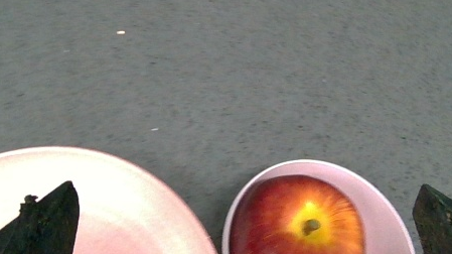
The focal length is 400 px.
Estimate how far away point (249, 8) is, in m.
0.420
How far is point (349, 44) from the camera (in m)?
0.412
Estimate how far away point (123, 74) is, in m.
0.352
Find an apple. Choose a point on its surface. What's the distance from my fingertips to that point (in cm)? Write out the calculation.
Where the fingertips would meet: pixel (246, 198), depth ~ 10.2 cm
Apple: pixel (297, 244), depth ~ 22.0 cm
Forward = object depth - fingertip depth = 22.0 - 10.2 = 11.8 cm
Right of the fingertips ~ 4.0 cm
Down from the fingertips ~ 4.7 cm
Total distance = sqrt(forward**2 + right**2 + down**2) = sqrt(11.8**2 + 4.0**2 + 4.7**2) = 13.3 cm
